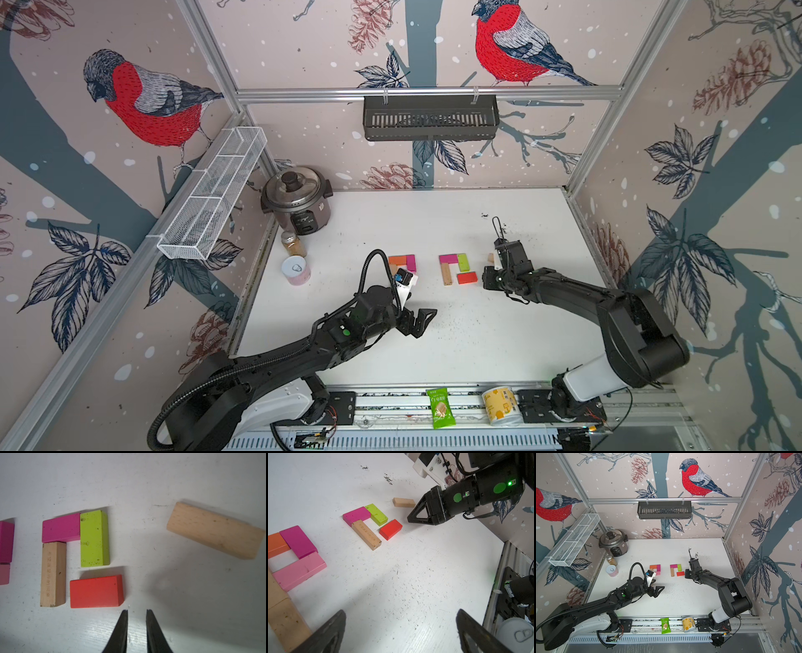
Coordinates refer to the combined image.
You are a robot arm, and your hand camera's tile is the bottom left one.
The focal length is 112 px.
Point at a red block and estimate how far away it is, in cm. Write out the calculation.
Pixel: (96, 591)
Endpoints: (70, 595), (123, 590)
Apparent size = sqrt((123 - 70)**2 + (595 - 590)**2) = 53 px
Actual size ~ 6.3 cm
Depth = focal length * actual size / apparent size = 112 * 6.3 / 53 = 13.3 cm
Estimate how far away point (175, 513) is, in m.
0.111
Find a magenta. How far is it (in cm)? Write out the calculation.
Pixel: (61, 528)
Endpoints: (60, 517), (61, 541)
Apparent size = sqrt((61 - 60)**2 + (541 - 517)**2) = 24 px
Actual size ~ 3.0 cm
Depth = focal length * actual size / apparent size = 112 * 3.0 / 24 = 14.0 cm
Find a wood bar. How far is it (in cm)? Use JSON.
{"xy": [53, 574], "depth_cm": 13.9}
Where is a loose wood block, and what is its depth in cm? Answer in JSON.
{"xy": [215, 531], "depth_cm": 10.1}
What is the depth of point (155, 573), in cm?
12.3
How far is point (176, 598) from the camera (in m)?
0.115
